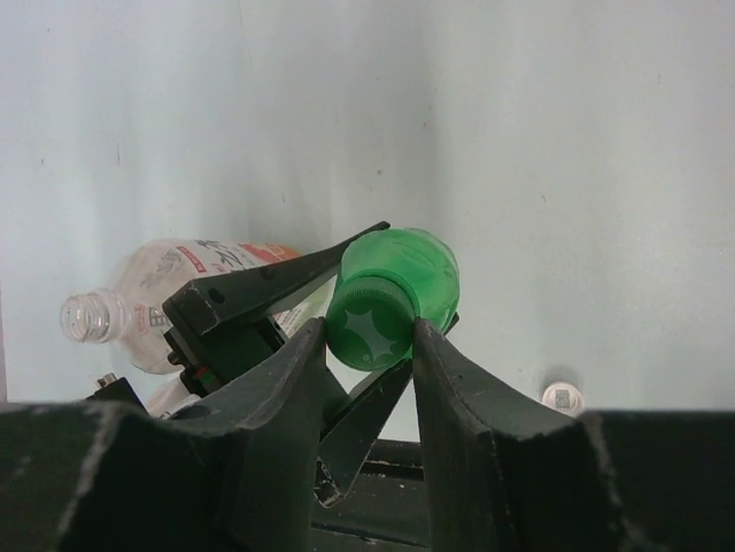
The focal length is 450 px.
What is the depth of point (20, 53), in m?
0.601
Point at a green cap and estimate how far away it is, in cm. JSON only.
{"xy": [371, 313], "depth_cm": 14.7}
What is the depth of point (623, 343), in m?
0.343
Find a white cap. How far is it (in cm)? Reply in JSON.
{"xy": [563, 397], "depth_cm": 35.8}
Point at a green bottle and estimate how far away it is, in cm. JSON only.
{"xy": [399, 275], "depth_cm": 17.1}
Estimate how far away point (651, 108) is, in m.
0.332
